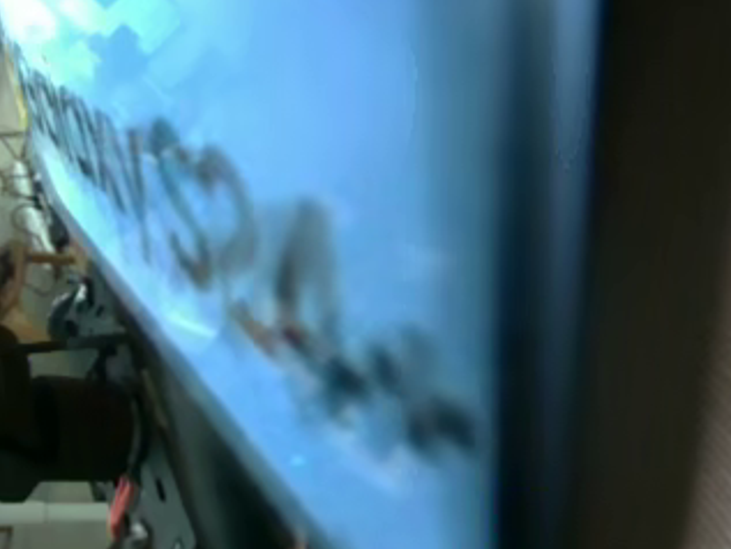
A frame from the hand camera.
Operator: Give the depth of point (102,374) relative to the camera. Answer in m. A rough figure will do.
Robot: 0.47
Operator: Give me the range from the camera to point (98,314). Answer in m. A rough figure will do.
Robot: 0.50
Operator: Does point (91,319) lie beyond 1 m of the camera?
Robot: no
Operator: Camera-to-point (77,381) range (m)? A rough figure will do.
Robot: 0.42
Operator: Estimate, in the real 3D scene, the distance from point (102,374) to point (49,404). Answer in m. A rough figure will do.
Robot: 0.08
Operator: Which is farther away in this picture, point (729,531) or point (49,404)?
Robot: point (49,404)
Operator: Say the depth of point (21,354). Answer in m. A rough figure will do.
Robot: 0.39
